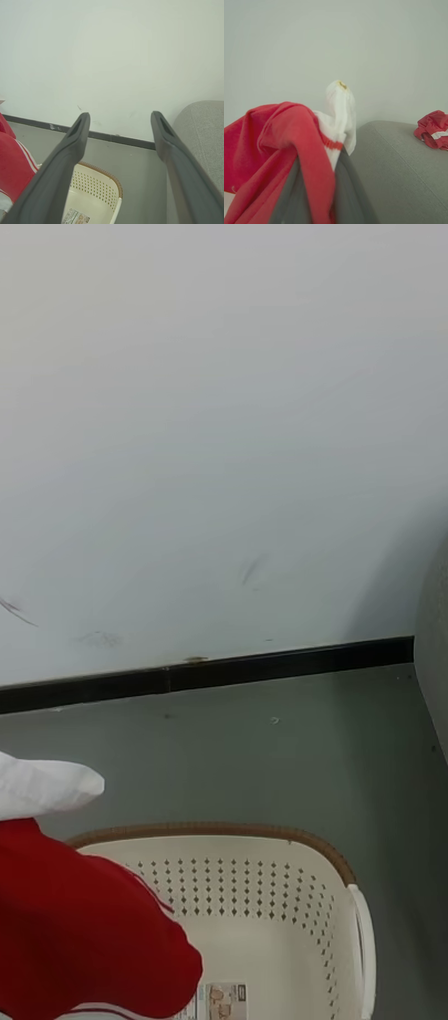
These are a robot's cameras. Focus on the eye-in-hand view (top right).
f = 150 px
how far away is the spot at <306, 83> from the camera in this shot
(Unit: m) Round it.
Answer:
It's 0.55 m away.
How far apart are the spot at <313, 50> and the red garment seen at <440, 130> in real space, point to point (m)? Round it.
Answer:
Roughly 0.50 m in a straight line.
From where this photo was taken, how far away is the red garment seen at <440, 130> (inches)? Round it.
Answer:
I'd say 21 in.
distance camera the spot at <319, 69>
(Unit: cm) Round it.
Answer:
It's 54 cm away.
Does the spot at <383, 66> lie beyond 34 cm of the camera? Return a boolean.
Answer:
true
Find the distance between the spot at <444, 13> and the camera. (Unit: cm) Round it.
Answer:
That's 56 cm.
